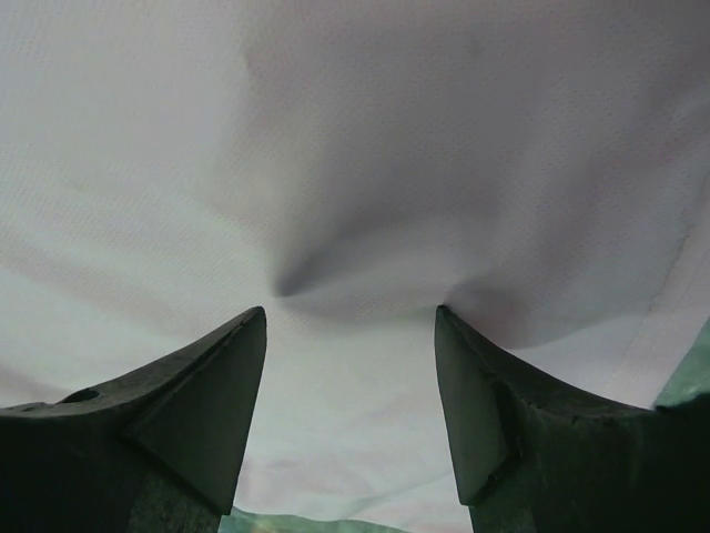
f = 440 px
Comparing how far pixel (97, 102) and pixel (303, 329) are from the camera, the nearer is pixel (97, 102).
Pixel (322, 242) appears at a camera distance of 5.4 inches.
Pixel (23, 389) is at a depth of 10.1 inches.
Pixel (89, 136) appears at a camera distance of 4.9 inches.
Between pixel (682, 110) and pixel (650, 352), the greater distance from the camera belongs to pixel (650, 352).
Taking depth into account, pixel (23, 389) and pixel (682, 110) are 13.1 inches apart.
